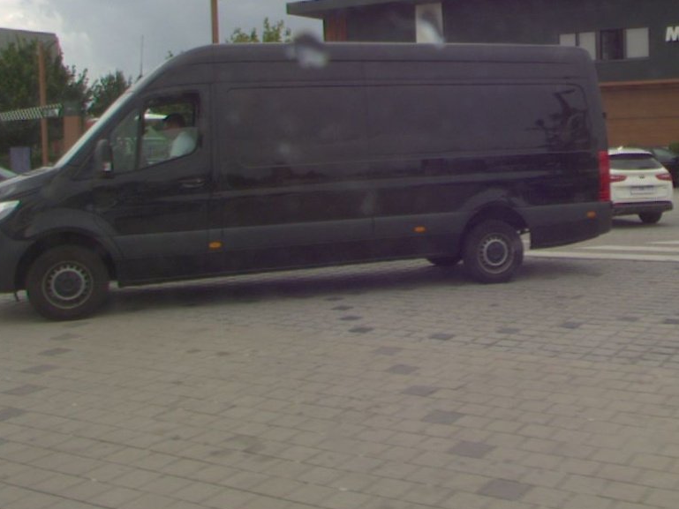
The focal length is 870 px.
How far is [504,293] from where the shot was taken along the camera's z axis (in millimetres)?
8926

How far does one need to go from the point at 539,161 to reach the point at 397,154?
5.39ft

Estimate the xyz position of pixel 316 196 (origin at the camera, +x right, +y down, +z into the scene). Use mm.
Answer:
(-219, -584, 9087)

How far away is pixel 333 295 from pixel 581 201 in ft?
9.87

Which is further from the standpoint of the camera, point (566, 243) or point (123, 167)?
point (566, 243)

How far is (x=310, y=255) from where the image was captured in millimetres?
9169

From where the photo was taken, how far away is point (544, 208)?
9603mm

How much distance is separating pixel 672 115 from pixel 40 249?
3503 centimetres

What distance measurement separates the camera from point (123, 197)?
872 centimetres

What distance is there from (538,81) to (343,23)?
40819 millimetres

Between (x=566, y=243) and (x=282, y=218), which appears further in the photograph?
(x=566, y=243)

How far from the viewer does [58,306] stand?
8.71 meters

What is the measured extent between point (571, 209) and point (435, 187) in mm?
1697

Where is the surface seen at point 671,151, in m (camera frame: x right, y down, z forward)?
(15.08, -4.43, 37.60)

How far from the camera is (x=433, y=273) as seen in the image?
34.7 feet

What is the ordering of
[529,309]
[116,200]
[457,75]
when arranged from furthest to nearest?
1. [457,75]
2. [116,200]
3. [529,309]

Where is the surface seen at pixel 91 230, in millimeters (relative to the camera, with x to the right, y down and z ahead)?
(-2279, -236, 8675)

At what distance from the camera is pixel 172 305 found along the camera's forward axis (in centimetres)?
909

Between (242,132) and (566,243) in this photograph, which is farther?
(566,243)

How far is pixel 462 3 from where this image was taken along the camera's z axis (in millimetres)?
44219

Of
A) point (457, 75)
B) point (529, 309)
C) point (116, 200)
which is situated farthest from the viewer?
point (457, 75)

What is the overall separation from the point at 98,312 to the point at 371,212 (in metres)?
2.79

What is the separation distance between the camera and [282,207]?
907 centimetres
